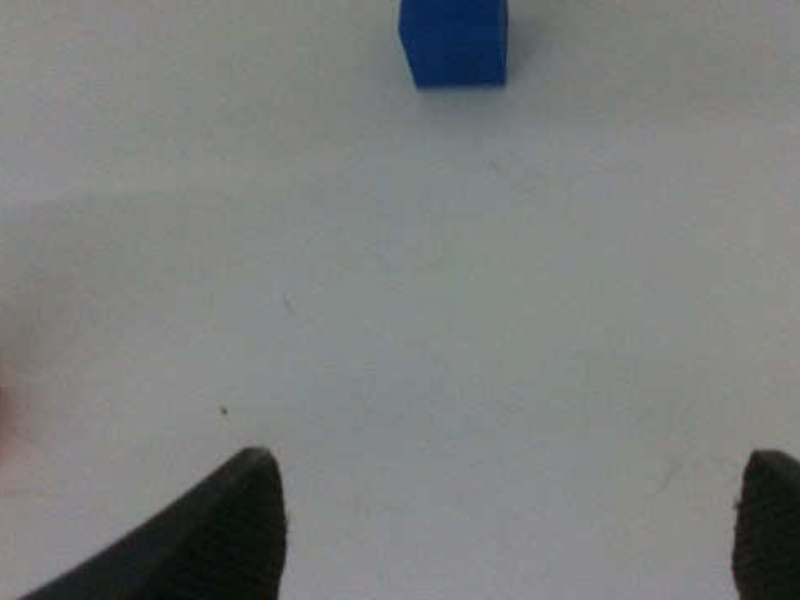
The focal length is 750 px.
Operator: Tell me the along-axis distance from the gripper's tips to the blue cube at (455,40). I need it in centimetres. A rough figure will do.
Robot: 29 cm ahead.
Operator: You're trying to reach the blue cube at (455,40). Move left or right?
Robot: Hmm, left.
